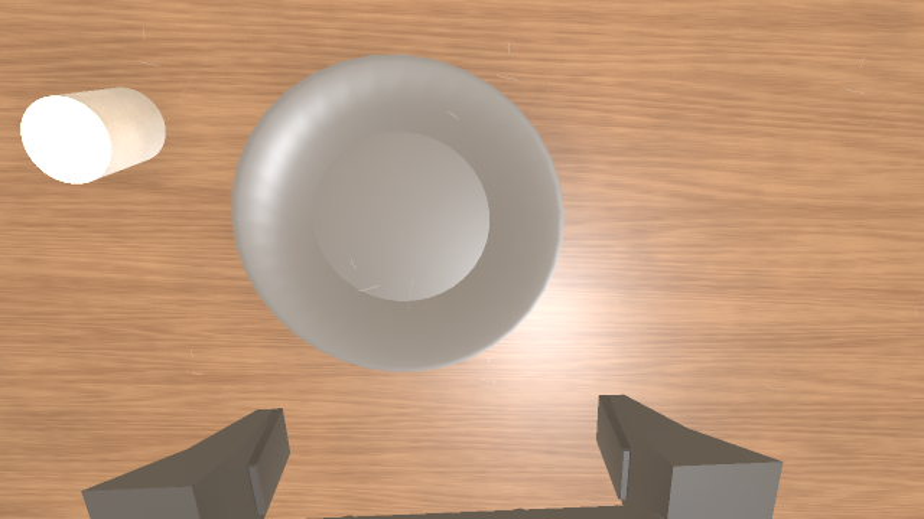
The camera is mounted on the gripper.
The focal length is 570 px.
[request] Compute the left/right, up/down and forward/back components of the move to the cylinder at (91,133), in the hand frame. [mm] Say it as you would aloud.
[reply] one hundred thirty-one millimetres left, seventy-seven millimetres up and seventy-four millimetres forward
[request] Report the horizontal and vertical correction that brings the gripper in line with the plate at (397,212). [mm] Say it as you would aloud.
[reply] twenty-two millimetres left and thirty-five millimetres up
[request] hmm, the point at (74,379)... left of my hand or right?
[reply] left
